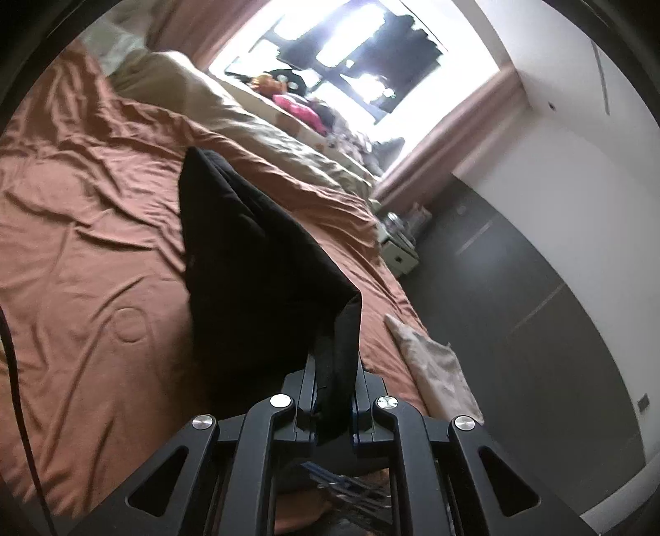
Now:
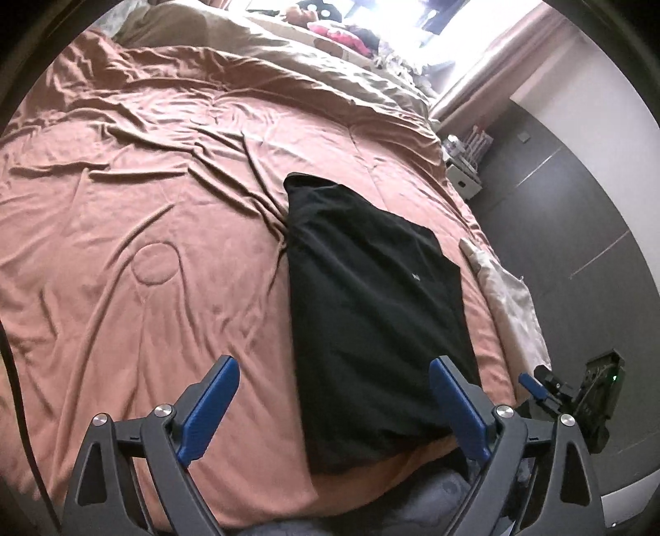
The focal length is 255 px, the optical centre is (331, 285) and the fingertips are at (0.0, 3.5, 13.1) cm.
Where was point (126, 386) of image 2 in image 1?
[105, 416]
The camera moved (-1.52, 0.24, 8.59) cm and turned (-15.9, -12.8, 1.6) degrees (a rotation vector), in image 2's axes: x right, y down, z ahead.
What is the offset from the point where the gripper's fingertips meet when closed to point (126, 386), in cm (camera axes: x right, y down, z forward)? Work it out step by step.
In image 1: (105, 416)
Lens distortion: too large to triangulate
Estimated depth ≈ 14.4 cm
Right of the camera ≈ -16.6 cm
Down from the camera ≈ 8.2 cm
Offset = (right, down, depth) - fingertips = (-16.6, 8.2, 14.4) - (0.0, 3.5, 13.1) = (-16.6, 4.7, 1.3) cm
Between the fingers? no
